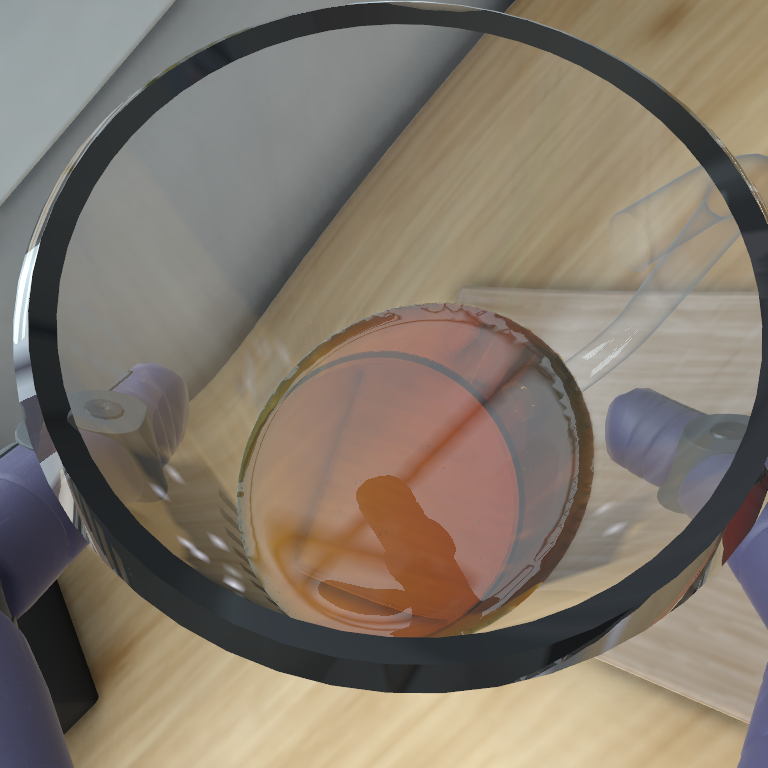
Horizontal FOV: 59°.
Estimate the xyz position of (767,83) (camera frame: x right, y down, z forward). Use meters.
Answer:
(0.184, -0.144, 0.324)

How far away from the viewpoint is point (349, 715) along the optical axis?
1.053ft

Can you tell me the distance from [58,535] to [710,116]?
34.9cm

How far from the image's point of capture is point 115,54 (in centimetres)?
31.1

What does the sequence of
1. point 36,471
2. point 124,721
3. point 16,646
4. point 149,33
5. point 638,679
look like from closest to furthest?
1. point 16,646
2. point 36,471
3. point 638,679
4. point 149,33
5. point 124,721

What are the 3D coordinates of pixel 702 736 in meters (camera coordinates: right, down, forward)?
(0.120, 0.133, 0.255)

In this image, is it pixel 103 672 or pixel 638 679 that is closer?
pixel 638 679

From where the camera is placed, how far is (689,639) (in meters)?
0.254

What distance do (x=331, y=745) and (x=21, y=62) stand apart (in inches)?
13.31

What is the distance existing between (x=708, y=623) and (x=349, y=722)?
169 mm

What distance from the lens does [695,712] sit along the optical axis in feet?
0.846

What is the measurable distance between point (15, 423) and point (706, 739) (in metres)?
0.414

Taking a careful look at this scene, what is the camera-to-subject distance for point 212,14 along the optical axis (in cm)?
33.9

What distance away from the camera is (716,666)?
24.8 centimetres

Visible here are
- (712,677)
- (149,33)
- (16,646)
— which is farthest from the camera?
(149,33)

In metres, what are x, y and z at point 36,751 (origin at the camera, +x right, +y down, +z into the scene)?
(-0.032, 0.034, 0.062)

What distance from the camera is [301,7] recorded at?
0.361 meters

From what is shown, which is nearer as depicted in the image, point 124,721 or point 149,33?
point 149,33

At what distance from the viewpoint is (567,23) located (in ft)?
1.285

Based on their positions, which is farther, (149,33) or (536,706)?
(149,33)

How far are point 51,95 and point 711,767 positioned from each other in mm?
389

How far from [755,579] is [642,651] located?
0.187 m

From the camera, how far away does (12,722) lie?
0.207 feet
